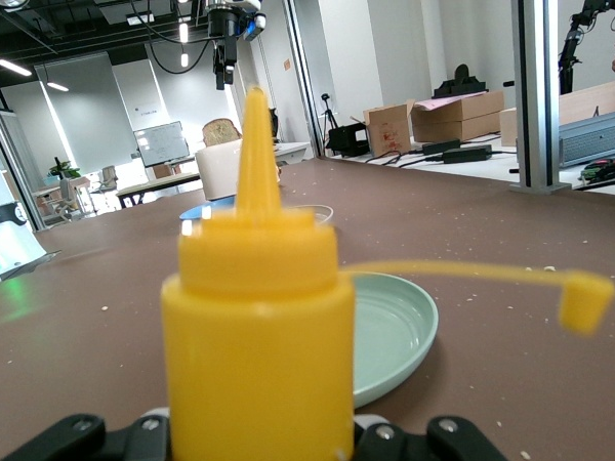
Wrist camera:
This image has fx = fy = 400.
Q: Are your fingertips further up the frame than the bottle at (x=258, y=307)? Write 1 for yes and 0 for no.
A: 0
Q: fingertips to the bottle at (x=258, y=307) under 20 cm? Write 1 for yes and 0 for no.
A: 1
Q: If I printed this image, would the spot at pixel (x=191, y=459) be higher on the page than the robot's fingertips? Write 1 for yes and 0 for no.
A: 0
